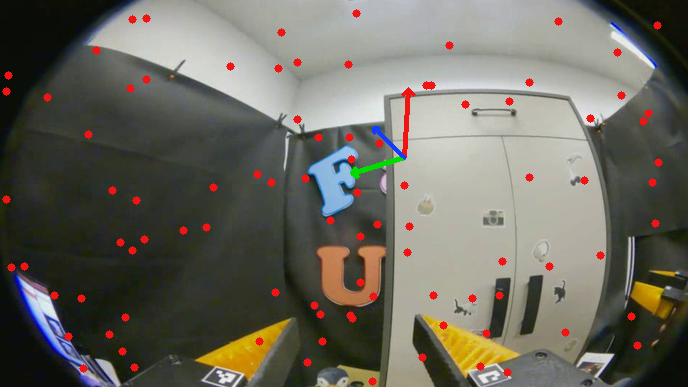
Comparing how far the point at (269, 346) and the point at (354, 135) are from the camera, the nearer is the point at (269, 346).
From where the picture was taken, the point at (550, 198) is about 32.8 centimetres away.
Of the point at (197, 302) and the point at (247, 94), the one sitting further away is the point at (247, 94).
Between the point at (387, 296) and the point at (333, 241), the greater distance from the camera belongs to the point at (333, 241).
